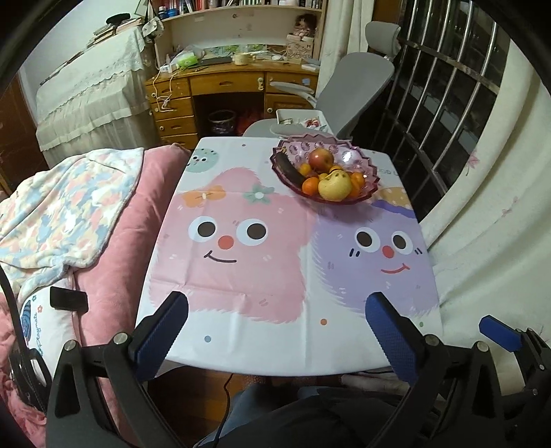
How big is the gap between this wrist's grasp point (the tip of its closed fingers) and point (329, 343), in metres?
0.283

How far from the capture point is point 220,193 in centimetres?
51.3

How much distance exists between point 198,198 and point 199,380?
2.945 feet

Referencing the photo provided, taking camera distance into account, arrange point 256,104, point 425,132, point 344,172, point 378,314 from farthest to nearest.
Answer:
point 256,104 → point 425,132 → point 344,172 → point 378,314

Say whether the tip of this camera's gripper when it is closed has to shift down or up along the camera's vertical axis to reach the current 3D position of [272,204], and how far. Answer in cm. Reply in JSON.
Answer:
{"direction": "up", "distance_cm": 10.3}

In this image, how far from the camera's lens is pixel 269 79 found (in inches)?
41.45

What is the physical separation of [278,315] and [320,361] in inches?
4.62

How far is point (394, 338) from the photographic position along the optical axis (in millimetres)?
76

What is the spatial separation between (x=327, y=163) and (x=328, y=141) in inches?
3.82

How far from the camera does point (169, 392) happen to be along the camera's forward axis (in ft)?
2.494

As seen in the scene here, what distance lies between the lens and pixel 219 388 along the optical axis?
811 millimetres

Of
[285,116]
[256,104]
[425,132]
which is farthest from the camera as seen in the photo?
[256,104]

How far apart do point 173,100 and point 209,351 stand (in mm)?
1495

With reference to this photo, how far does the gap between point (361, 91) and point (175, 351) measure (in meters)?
0.954

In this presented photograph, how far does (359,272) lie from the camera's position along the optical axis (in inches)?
16.35

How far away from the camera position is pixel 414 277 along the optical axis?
40.8 centimetres

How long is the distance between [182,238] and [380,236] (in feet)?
1.507

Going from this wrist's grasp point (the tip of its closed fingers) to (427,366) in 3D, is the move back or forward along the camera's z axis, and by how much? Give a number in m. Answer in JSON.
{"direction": "back", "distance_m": 0.080}

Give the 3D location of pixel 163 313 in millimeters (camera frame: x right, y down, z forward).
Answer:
(-53, 38, 87)

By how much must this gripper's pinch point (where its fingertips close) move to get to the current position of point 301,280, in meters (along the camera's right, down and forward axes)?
(0.054, 0.056, 0.273)

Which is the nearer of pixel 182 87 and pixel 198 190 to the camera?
pixel 198 190

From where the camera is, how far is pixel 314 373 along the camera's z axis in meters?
0.309

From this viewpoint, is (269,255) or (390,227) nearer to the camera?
(269,255)

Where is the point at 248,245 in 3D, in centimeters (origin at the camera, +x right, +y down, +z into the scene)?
(-5.3, 2.5, 44.0)

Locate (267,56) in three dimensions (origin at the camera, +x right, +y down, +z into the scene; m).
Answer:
(-0.047, -1.296, 1.149)

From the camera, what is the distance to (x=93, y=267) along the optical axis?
1.654 ft

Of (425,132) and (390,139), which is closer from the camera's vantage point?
(425,132)
